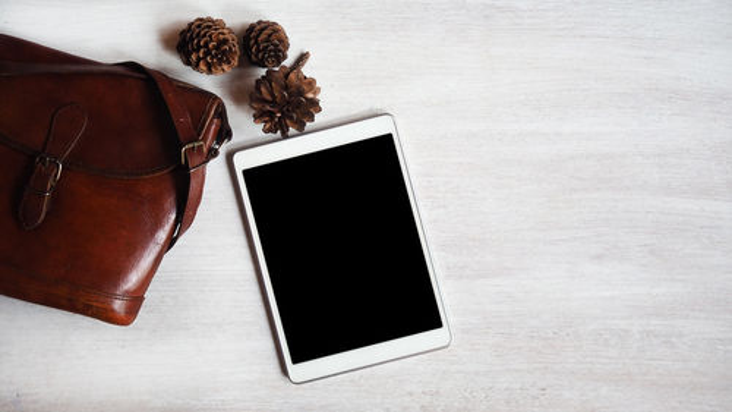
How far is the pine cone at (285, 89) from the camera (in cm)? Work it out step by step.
Endpoints: (281, 65), (301, 132)
Physical span ≈ 7.7 cm
Apparent span = √((301 − 281)² + (132 − 65)²) = 70 px
Focal length ≈ 520 px
Depth = focal length × physical span / apparent span = 520 × 7.7 / 70 = 57.2 cm
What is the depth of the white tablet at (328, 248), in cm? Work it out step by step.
Endpoints: (311, 130), (370, 367)
Physical span ≈ 28.6 cm
Apparent span = √((370 − 311)² + (367 − 130)²) = 244 px
Depth = focal length × physical span / apparent span = 520 × 28.6 / 244 = 61.0 cm
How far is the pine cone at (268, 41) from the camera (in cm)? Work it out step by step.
Endpoints: (241, 44), (290, 44)
Physical span ≈ 5.4 cm
Apparent span = 290 − 241 = 49 px
Depth = focal length × physical span / apparent span = 520 × 5.4 / 49 = 57.3 cm
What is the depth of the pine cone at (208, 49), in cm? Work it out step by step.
Endpoints: (175, 46), (239, 46)
Physical span ≈ 7.0 cm
Apparent span = 239 − 175 = 64 px
Depth = focal length × physical span / apparent span = 520 × 7.0 / 64 = 56.9 cm
